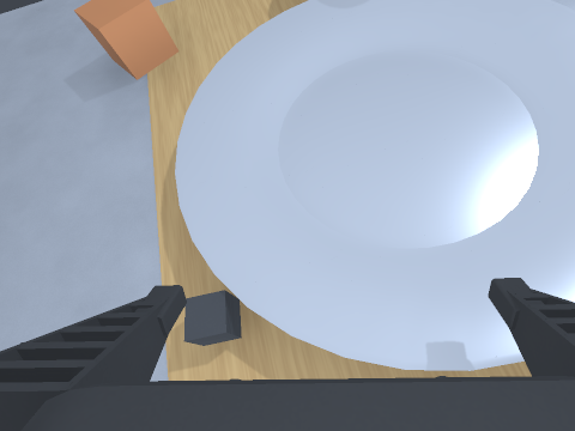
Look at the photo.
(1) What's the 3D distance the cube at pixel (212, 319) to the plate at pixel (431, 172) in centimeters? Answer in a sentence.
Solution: I'd say 13.1 centimeters.
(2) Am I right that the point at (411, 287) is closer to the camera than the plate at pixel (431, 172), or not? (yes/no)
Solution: yes
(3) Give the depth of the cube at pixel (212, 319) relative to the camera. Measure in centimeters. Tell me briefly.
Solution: 14.2 centimeters.
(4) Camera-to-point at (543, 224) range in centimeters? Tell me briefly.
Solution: About 13.5 centimeters.
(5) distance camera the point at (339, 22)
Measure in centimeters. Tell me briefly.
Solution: Around 22.6 centimeters.
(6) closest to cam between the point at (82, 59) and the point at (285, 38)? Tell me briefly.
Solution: The point at (285, 38), it seems.
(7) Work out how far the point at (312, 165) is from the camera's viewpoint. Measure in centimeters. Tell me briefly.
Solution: Around 18.5 centimeters.
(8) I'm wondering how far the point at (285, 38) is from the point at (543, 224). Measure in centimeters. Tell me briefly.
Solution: Roughly 19.6 centimeters in a straight line.
